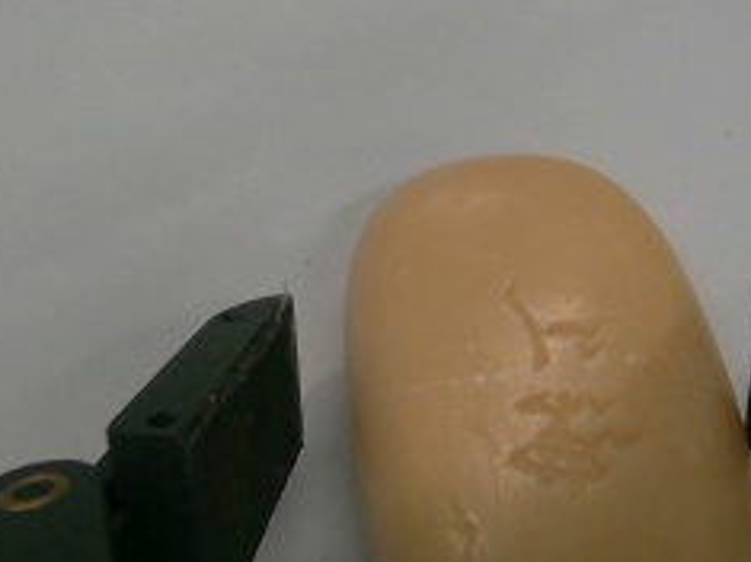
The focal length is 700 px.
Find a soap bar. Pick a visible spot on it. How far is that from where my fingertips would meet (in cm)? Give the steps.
Where the fingertips would meet: pixel (510, 346), depth ≈ 11.4 cm
Soap bar: pixel (560, 499), depth ≈ 8.9 cm
Forward = object depth - fingertip depth = 8.9 - 11.4 = -2.5 cm
Right of the fingertips ≈ 0.5 cm
Down from the fingertips ≈ 1.8 cm
Total distance = √(forward² + right² + down²) = √((-2.5)² + 0.5² + 1.8²) = 3.1 cm
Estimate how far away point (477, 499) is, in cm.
9.0
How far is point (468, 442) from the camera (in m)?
0.09
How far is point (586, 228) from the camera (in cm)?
10.8
